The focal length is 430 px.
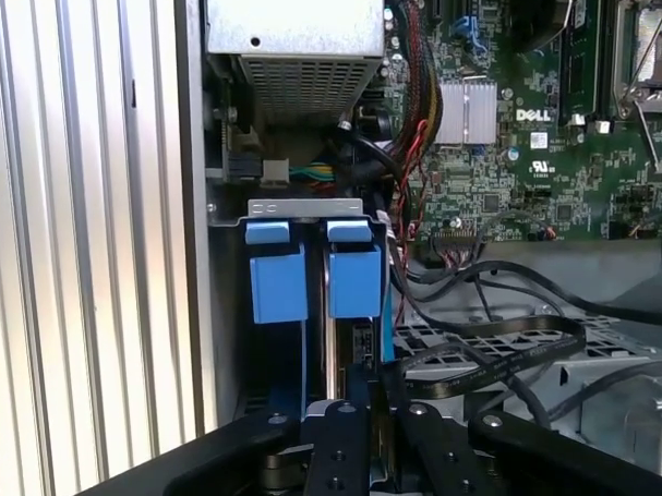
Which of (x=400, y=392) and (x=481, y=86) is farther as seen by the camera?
(x=481, y=86)

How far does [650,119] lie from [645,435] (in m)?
0.244

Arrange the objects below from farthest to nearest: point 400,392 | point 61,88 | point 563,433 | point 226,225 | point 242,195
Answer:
point 61,88 > point 563,433 > point 242,195 > point 226,225 > point 400,392

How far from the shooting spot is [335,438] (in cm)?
9.4

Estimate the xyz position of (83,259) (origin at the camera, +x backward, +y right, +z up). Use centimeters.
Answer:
(-30.0, -17.2, -0.8)

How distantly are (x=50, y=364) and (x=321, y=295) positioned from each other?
0.776 feet

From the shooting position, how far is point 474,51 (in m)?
0.302

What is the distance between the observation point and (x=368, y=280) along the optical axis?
0.171 metres

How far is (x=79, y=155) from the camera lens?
0.966 ft

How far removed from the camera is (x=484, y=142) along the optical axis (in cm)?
30.6

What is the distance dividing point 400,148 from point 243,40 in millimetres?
123

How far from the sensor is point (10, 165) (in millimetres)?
288

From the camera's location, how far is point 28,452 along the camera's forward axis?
304 millimetres

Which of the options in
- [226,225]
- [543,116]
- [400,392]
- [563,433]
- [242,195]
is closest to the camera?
[400,392]

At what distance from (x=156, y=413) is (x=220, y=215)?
0.218m

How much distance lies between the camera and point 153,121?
300 mm

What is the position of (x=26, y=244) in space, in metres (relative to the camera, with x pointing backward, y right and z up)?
(-0.293, -0.207, 0.002)

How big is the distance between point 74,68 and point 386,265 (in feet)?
0.850

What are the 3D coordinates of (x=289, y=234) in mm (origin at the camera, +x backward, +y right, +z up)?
(-168, -16, 5)

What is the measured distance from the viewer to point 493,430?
95mm

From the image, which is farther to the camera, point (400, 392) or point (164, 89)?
point (164, 89)

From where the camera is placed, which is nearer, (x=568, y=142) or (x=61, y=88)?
(x=61, y=88)

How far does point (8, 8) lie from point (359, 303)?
0.304 metres
